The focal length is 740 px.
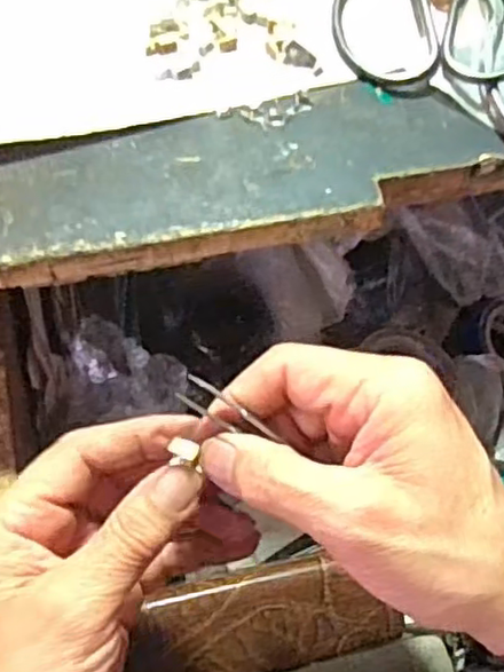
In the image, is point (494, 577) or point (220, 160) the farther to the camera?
point (220, 160)

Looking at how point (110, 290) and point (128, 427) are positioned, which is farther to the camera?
point (110, 290)

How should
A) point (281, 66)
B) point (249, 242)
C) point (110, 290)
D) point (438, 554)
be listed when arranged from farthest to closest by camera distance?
point (110, 290) → point (281, 66) → point (249, 242) → point (438, 554)

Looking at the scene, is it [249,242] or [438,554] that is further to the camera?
[249,242]

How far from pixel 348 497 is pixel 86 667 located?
0.334 ft

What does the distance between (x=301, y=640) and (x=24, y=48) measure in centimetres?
31.9

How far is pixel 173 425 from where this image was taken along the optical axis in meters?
0.29

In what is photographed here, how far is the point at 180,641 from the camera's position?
0.36 metres

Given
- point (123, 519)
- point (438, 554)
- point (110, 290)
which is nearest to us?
point (438, 554)

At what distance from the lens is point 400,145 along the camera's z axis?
0.33 m

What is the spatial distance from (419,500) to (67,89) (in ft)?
0.76

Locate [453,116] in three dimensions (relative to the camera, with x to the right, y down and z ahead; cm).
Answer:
(9.2, -10.1, 33.4)

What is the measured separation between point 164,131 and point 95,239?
64mm

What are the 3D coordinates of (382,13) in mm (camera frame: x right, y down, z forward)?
(65, -162, 366)

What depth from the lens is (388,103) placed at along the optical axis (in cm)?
33.8

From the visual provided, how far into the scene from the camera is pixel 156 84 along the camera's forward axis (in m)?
0.33

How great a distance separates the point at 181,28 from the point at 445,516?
0.833 ft

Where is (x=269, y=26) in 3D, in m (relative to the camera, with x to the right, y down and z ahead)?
(0.009, -0.149, 0.354)

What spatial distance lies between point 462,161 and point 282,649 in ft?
0.83

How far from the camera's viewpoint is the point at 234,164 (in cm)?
31.6

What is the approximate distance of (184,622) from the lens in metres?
0.36

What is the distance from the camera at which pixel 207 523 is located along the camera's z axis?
29.3 cm

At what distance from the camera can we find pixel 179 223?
296 mm
